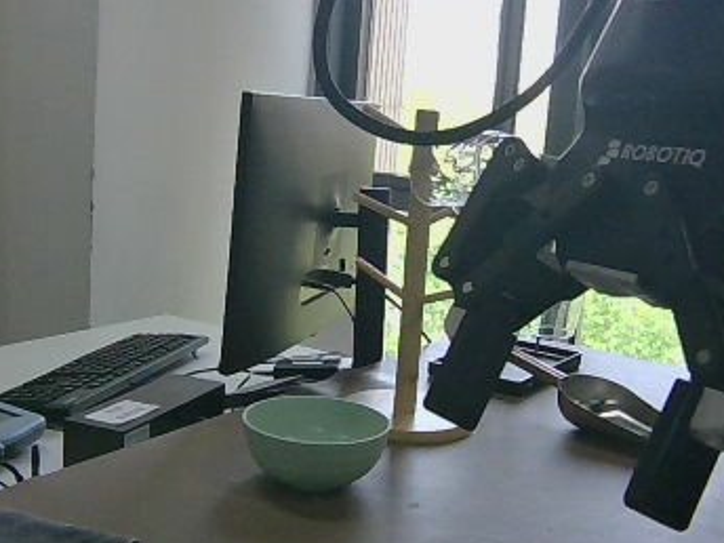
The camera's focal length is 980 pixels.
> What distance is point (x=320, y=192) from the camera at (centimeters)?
That's 126.7 cm.
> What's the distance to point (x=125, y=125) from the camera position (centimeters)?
250.2 cm from the camera.
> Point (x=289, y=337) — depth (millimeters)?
Around 1229 mm.
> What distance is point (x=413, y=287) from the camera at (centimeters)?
Depth: 103.8 cm.
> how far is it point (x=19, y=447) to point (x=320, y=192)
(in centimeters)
Best guess: 47.9 cm.
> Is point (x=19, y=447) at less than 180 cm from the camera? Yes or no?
yes
